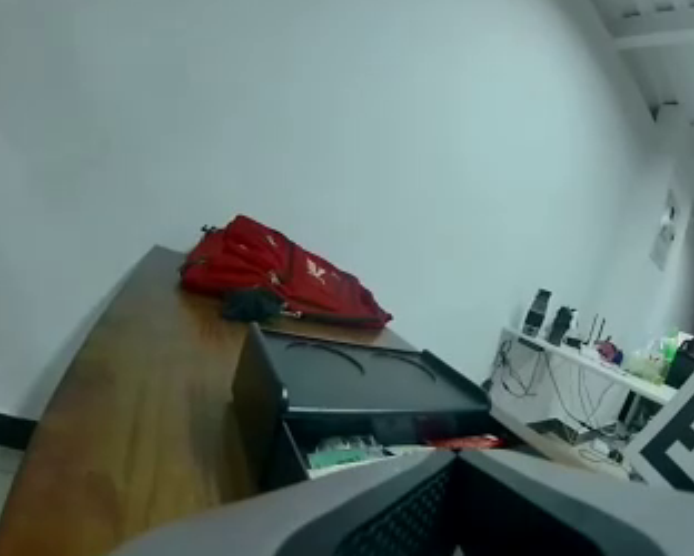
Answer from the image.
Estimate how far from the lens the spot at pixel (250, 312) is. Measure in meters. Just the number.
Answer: 0.61
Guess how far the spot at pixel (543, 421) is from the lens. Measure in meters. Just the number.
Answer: 1.85
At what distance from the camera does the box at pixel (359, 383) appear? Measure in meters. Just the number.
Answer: 0.31
